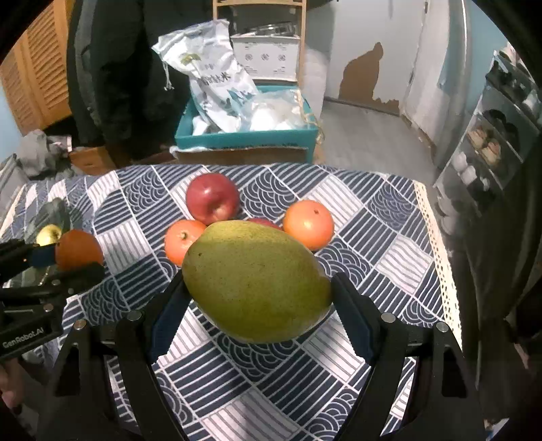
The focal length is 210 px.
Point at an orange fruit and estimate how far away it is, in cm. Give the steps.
Location: (309, 222)
Opposite edges: (289, 207), (331, 238)
Size in the image = √((331 − 289)² + (238 − 207)²) = 52 px
True size ≈ 6.4 cm
Distance from the camera = focal length × true size / size in the image = 210 × 6.4 / 52 = 25.8 cm
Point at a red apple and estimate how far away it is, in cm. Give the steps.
Location: (211, 195)
Opposite edges: (186, 205), (238, 190)
Size in the image = √((238 − 186)² + (205 − 190)²) = 54 px
True size ≈ 6.9 cm
Distance from the camera = focal length × true size / size in the image = 210 × 6.9 / 54 = 26.8 cm
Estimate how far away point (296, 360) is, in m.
0.193
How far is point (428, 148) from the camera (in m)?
1.092
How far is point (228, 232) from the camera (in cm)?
9.8
